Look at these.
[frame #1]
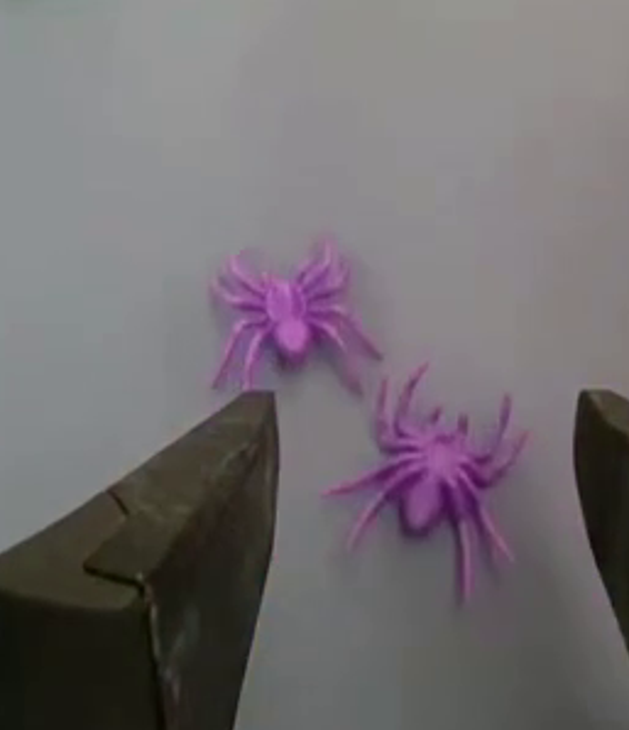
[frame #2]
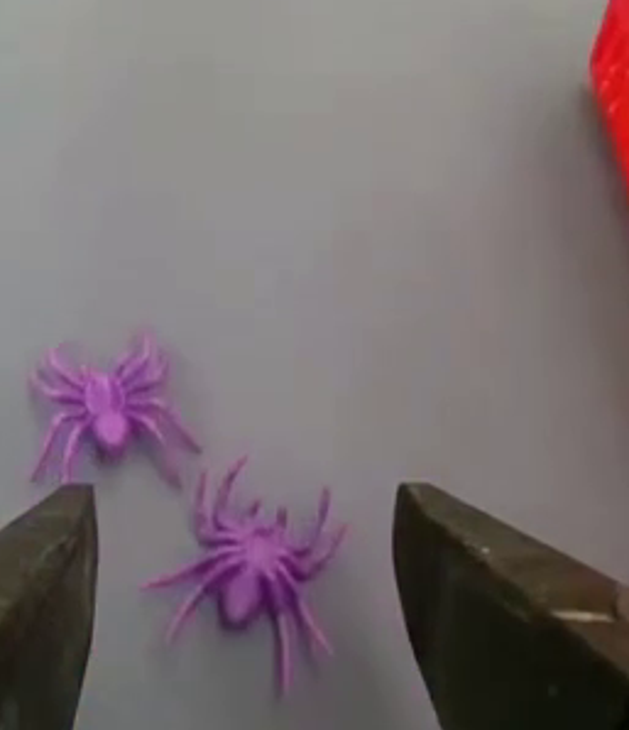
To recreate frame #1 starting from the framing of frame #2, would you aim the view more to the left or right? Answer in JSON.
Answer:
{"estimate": "left"}
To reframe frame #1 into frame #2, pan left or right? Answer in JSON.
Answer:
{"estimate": "right"}
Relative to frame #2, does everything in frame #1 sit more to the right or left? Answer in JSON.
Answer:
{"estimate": "right"}
